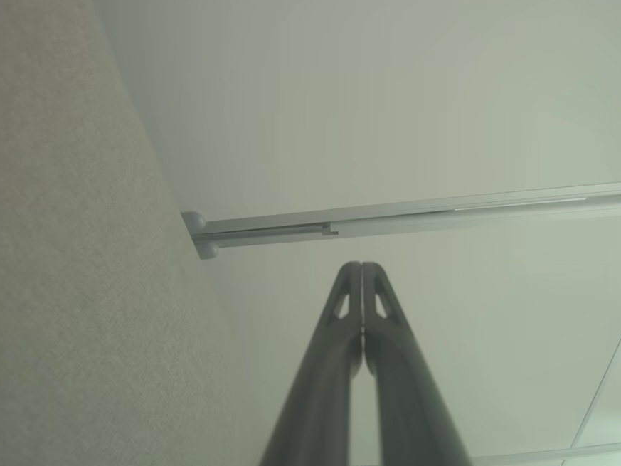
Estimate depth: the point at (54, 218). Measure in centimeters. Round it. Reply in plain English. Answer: Roughly 22 centimetres from the viewpoint.
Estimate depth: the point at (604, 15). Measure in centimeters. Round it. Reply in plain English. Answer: Roughly 49 centimetres from the viewpoint.
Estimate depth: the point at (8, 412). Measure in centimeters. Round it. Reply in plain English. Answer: Roughly 18 centimetres from the viewpoint.
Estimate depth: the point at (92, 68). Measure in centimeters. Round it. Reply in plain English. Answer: Roughly 28 centimetres from the viewpoint.
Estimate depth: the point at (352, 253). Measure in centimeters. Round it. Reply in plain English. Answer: Roughly 74 centimetres from the viewpoint.
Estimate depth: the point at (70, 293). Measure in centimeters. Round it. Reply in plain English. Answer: Roughly 23 centimetres from the viewpoint.
